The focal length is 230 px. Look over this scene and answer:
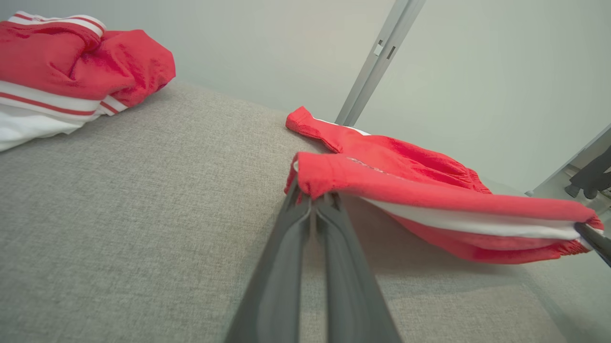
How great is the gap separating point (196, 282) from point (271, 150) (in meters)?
0.15

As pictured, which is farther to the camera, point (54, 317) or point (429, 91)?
point (429, 91)

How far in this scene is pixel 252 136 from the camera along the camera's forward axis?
26.9 centimetres

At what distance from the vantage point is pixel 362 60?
0.63m

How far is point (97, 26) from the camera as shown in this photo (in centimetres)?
20.6

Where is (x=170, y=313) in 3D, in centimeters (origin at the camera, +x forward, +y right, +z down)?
(12.0, -7.1, 7.9)

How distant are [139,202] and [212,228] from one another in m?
0.05

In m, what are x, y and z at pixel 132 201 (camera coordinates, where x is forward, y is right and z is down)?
(0.156, -0.117, 0.025)

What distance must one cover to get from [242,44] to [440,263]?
1.975 feet

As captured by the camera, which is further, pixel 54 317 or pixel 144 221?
pixel 144 221

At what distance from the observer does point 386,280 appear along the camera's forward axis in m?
0.18

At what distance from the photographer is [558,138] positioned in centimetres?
85.9

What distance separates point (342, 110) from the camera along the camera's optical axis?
28.20 inches

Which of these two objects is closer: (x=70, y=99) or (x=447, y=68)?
(x=70, y=99)

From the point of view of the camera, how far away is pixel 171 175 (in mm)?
185

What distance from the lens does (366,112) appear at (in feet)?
2.39

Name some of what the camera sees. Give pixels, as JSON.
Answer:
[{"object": "shorts", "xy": [429, 200]}]

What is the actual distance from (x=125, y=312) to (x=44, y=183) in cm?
10.6
